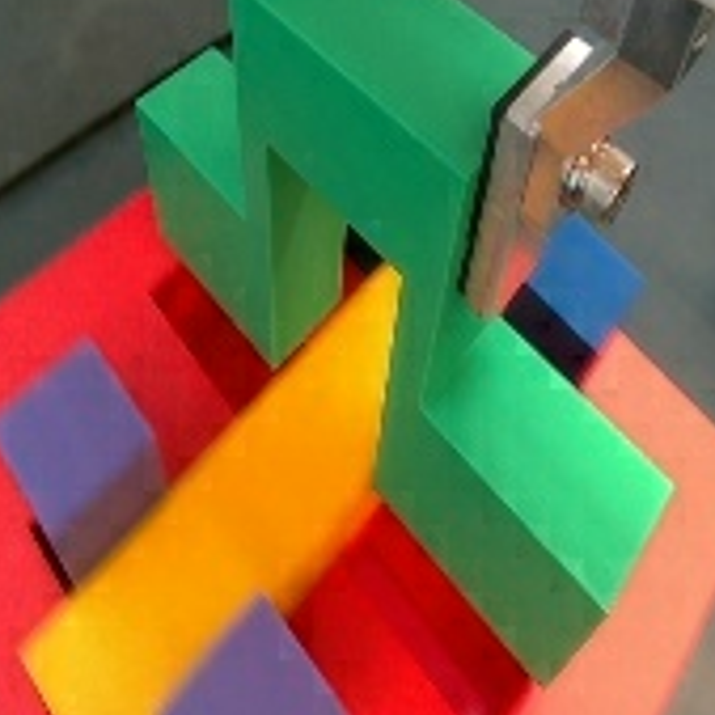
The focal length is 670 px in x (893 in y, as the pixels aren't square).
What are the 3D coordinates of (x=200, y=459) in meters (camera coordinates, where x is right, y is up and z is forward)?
(-0.053, -0.026, 0.224)

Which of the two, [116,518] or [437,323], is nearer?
[437,323]

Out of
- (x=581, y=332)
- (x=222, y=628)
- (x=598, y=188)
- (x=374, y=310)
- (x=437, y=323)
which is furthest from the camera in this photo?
(x=374, y=310)

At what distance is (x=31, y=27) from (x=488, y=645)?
300 millimetres

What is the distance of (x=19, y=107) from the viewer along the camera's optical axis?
12.51 inches

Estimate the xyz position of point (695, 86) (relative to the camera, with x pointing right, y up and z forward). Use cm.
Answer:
(22.0, 13.2, 42.6)

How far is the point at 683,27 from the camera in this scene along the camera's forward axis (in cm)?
8.5

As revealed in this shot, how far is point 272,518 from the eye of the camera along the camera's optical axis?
18.9cm

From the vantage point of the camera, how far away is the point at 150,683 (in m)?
0.17

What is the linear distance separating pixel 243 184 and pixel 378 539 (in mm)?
132

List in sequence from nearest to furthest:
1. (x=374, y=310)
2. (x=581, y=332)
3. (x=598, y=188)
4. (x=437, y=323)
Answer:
(x=598, y=188) → (x=437, y=323) → (x=581, y=332) → (x=374, y=310)

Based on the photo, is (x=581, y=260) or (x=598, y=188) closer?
(x=598, y=188)

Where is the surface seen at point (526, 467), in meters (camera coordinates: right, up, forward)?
(0.039, -0.019, 0.155)

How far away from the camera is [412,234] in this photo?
0.427ft

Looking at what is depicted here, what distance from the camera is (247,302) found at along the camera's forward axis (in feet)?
0.67

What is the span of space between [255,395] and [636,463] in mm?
170

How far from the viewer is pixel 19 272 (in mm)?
307

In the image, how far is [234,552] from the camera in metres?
0.18

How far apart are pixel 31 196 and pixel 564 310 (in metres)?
0.27

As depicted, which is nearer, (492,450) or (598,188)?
(598,188)

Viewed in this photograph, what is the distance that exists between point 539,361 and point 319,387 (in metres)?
0.07

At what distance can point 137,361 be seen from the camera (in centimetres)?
23.6

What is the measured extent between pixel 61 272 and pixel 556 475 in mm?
188
